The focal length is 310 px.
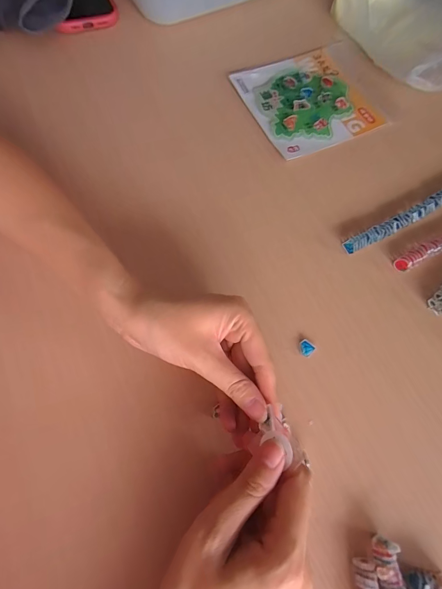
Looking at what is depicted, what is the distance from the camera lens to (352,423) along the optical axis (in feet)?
0.812

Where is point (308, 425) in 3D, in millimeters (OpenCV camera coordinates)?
(68, 102, 244)

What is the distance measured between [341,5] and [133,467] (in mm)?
562

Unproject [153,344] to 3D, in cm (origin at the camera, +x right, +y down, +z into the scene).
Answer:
(-4.4, 3.2, 20.2)

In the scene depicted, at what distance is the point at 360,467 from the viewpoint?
238mm

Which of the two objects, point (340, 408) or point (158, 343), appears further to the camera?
point (340, 408)

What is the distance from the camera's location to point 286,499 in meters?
0.174

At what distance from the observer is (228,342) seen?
22.5cm

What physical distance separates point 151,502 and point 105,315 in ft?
0.455

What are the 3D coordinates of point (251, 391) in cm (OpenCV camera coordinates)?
(2.0, 6.3, 20.4)

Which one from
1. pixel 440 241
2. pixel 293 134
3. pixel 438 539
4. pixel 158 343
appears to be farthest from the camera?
pixel 293 134

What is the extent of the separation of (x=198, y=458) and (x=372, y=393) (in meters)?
0.150

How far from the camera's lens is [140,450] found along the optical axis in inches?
9.55

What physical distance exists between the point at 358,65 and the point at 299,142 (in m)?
0.138

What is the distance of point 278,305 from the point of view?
271 mm

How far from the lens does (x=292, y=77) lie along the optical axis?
0.361 m

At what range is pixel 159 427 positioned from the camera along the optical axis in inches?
9.67

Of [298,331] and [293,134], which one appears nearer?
[298,331]

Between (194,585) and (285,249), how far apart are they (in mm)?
239

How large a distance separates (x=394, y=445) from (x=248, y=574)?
153 millimetres

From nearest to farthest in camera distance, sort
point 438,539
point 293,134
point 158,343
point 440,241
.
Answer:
point 158,343
point 438,539
point 440,241
point 293,134

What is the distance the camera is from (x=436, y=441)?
0.248 metres

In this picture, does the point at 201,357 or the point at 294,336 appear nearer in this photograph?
the point at 201,357
